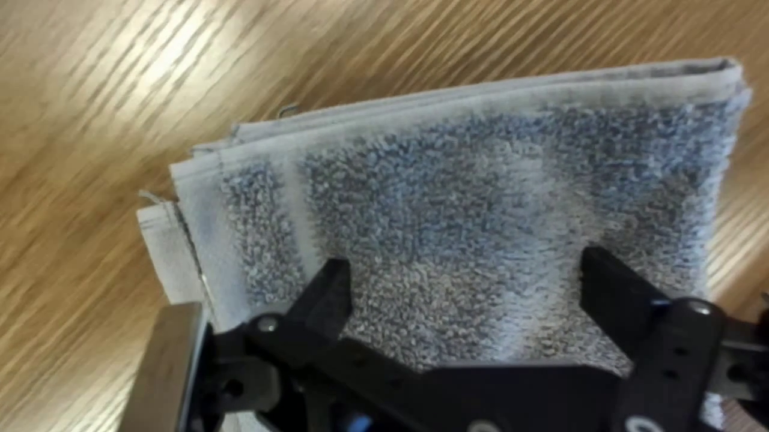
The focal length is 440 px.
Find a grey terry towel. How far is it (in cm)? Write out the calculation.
Pixel: (433, 203)
Opposite edges: (200, 266), (714, 210)
Apparent size = sqrt((714 - 200)**2 + (266 - 210)**2) = 517 px
Real size ~ 17.7 cm
Distance = focal length * real size / apparent size = 440 * 17.7 / 517 = 15.1 cm
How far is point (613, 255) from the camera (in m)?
0.150
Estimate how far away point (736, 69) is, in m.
0.133
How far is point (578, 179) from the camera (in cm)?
15.1
